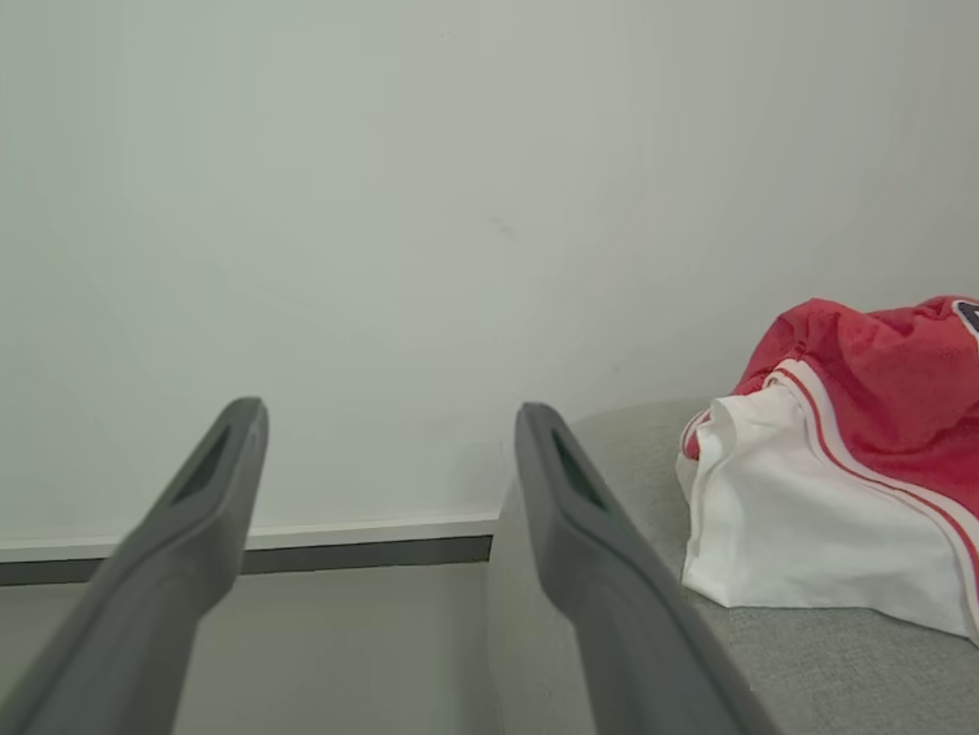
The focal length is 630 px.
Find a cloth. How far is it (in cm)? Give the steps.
Location: (900, 456)
Edges: (883, 612), (933, 299)
Span in pixels = sqrt((933 - 883)**2 + (612 - 299)**2) = 317 px
Physical span ~ 14.3 cm
Depth = focal length * physical span / span in pixels = 630 * 14.3 / 317 = 28.4 cm
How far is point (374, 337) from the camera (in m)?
0.688
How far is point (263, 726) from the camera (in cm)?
63.5
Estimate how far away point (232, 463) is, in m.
0.092
